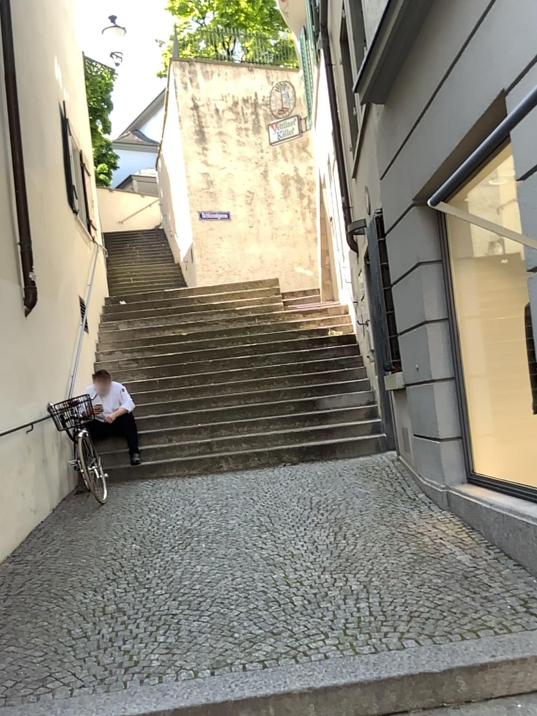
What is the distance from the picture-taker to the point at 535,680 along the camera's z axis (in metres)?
2.93

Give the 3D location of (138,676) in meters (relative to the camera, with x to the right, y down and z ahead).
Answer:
(-0.51, 1.26, 3.08)

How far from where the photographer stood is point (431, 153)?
465 centimetres

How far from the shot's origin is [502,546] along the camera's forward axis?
4194 millimetres

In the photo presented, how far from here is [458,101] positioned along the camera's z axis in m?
4.13

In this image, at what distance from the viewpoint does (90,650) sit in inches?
134

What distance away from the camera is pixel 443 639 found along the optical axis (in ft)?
10.3

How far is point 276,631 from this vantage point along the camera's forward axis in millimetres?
3429

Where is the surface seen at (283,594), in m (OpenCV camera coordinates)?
(0.08, 1.19, 3.95)

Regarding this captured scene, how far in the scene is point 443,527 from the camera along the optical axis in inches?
196

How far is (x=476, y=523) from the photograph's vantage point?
4633mm

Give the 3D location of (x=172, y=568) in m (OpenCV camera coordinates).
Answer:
(-0.57, 1.24, 4.60)

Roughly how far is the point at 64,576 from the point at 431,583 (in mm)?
2167
